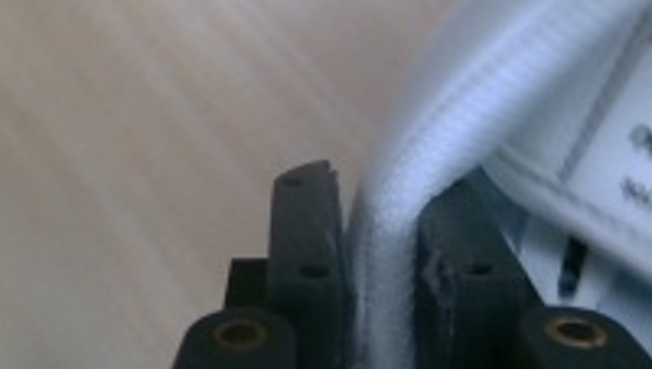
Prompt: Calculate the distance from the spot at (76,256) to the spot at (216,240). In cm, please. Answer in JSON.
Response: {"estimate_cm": 4.5}

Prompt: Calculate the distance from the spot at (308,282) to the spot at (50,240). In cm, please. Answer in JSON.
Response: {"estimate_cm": 16.4}

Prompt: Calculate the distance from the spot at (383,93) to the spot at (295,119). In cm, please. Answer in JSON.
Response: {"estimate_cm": 2.8}

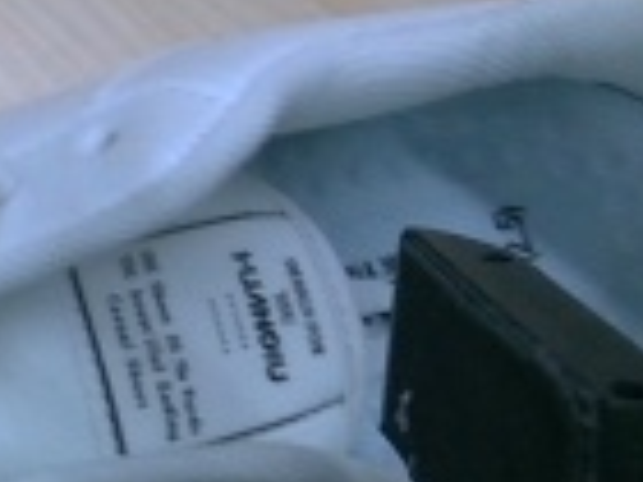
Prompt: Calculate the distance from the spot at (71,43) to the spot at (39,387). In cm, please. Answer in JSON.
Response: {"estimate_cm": 11.2}

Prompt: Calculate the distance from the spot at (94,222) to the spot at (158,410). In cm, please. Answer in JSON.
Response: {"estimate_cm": 4.5}

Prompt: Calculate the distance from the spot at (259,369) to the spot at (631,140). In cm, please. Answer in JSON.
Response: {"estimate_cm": 6.2}

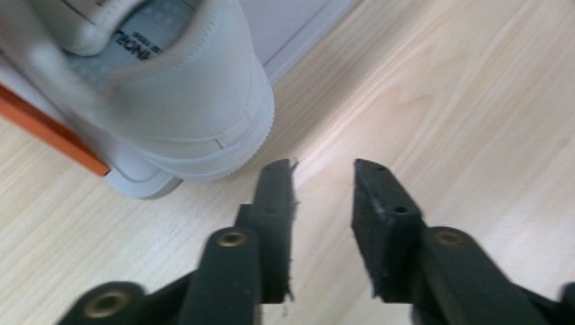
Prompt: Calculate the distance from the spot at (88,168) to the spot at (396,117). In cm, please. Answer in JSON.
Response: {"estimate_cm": 19.7}

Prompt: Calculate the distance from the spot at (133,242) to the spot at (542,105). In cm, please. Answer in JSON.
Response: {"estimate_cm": 28.7}

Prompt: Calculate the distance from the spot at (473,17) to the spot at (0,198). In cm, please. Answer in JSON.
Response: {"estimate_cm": 34.2}

